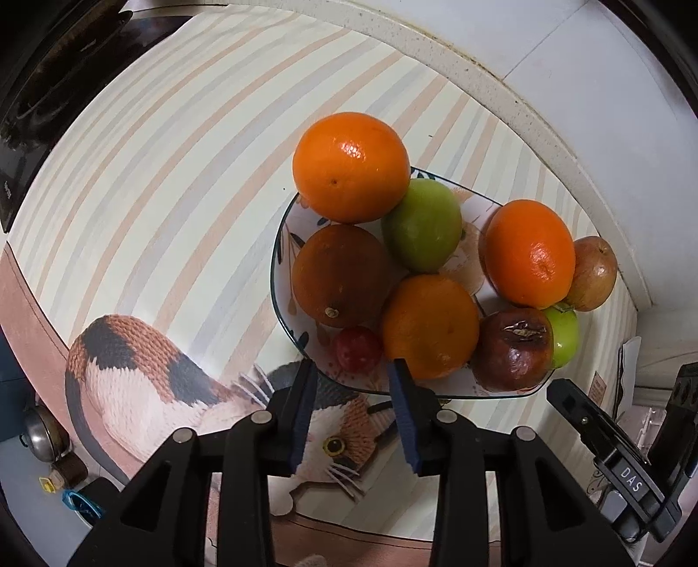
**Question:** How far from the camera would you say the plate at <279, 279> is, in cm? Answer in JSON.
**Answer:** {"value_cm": 14.7}

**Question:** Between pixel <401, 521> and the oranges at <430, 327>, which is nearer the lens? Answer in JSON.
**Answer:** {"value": "oranges at <430, 327>"}

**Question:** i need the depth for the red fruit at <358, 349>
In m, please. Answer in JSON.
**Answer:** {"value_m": 0.144}

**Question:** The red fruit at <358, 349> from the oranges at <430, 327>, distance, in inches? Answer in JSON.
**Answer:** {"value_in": 1.6}

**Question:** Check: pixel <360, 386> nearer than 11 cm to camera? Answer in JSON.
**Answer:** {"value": false}

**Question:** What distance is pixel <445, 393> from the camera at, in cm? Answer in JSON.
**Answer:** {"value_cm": 16.6}

